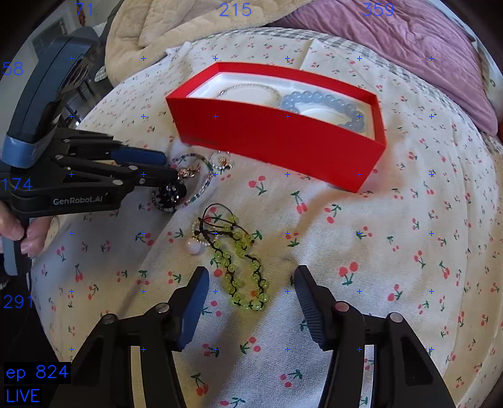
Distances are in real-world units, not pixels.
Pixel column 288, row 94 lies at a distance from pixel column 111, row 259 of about 219 millimetres.
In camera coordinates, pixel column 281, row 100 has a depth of 148 millimetres.
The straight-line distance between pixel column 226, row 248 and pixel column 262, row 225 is 30 millimetres.
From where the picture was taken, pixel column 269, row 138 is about 137 millimetres away.
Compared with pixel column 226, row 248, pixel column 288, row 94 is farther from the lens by 22 millimetres.
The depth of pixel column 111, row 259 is 131 millimetres.
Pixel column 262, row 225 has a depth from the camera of 137 millimetres.
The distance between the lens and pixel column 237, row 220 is 140 millimetres.
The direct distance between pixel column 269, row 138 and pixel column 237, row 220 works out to 67 millimetres.
